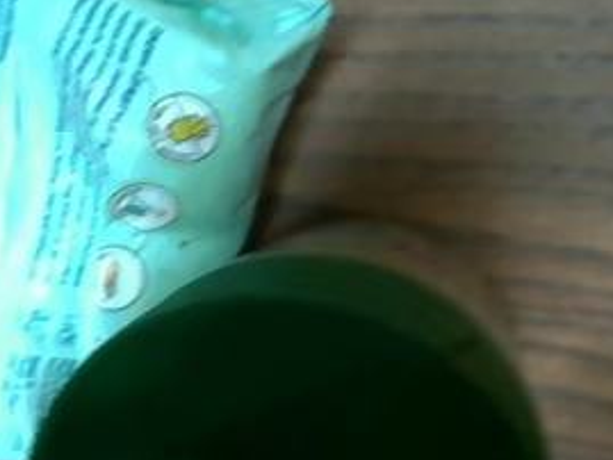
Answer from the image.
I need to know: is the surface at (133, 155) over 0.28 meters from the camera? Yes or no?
No.
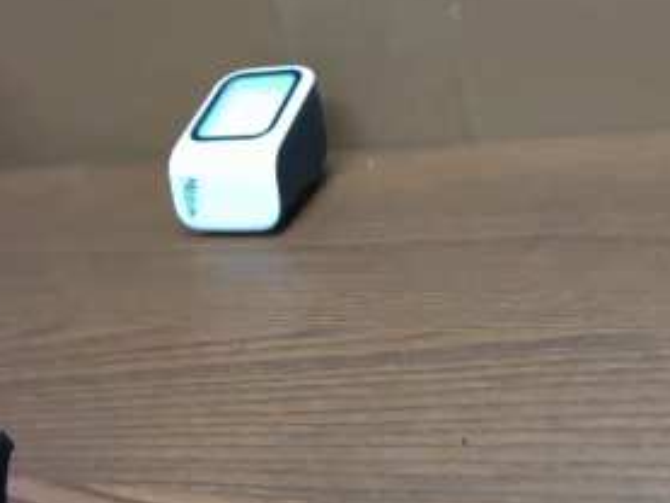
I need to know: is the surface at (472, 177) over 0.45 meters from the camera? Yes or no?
Yes.
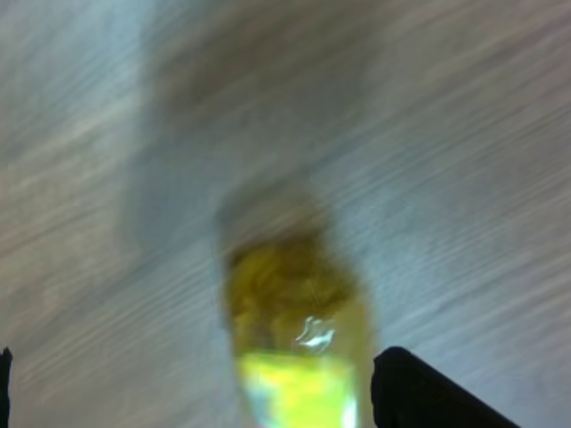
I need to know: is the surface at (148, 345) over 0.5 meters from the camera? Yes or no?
No.
